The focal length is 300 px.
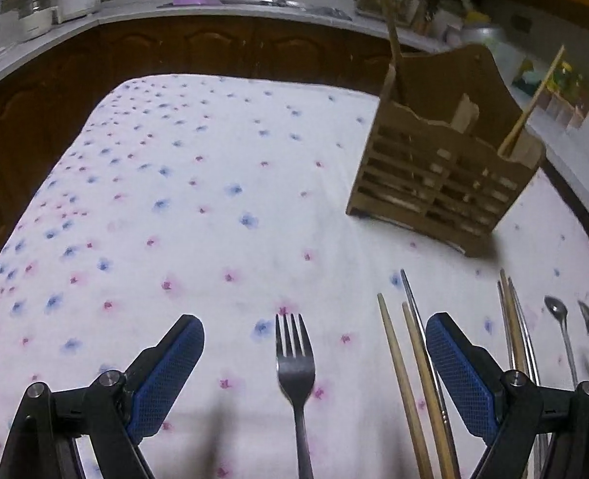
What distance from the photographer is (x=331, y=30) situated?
93.9 cm

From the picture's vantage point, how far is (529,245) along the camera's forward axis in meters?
0.296

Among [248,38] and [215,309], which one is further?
[248,38]

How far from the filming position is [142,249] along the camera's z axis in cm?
21.8

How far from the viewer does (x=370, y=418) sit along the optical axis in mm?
162

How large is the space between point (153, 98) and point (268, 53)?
2.678ft

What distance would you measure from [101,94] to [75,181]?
3.936 feet

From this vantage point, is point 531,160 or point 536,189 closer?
point 531,160

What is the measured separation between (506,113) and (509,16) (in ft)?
5.432

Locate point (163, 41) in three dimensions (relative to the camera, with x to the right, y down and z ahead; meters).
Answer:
(-0.542, -0.789, 0.934)

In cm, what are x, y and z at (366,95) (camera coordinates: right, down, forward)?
(11.9, -24.4, 45.9)

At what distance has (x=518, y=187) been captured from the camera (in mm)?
200

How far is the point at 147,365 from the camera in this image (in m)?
0.078

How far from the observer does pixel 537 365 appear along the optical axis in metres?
0.191

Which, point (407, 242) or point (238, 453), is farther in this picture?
point (407, 242)

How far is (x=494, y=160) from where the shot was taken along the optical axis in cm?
19.3

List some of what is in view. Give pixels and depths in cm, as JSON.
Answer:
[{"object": "cloth-covered table", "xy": [180, 207], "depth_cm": 25.2}, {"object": "spoon", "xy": [558, 311], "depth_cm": 23.1}, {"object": "steel fork", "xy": [296, 368], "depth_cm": 17.9}, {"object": "wooden utensil holder", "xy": [444, 177], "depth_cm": 22.3}]

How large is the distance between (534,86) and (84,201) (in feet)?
4.683
